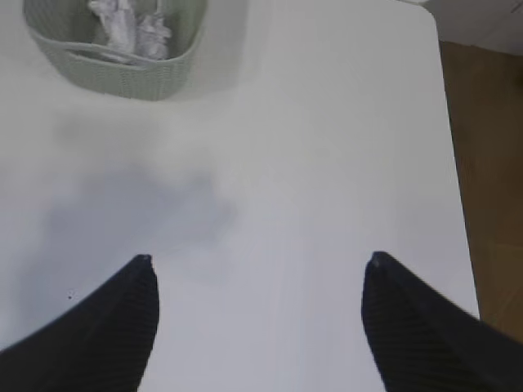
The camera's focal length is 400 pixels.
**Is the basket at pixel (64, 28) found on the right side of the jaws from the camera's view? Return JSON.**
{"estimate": false}

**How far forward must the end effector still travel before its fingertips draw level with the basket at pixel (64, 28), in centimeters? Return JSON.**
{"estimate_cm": 35.7}

